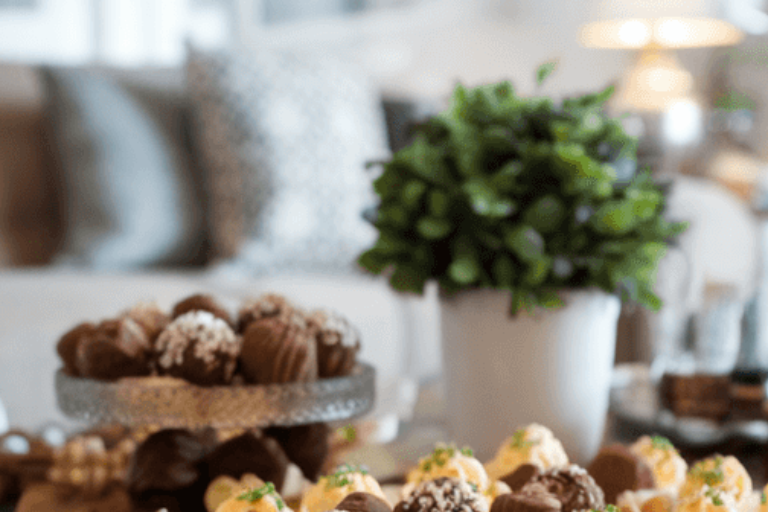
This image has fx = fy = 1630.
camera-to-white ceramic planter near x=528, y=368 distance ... 0.968 metres
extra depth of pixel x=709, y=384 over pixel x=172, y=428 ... 0.176 metres
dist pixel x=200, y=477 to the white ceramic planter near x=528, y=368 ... 0.222 metres
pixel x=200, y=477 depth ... 0.857 metres
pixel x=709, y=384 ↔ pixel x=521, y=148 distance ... 0.211 metres
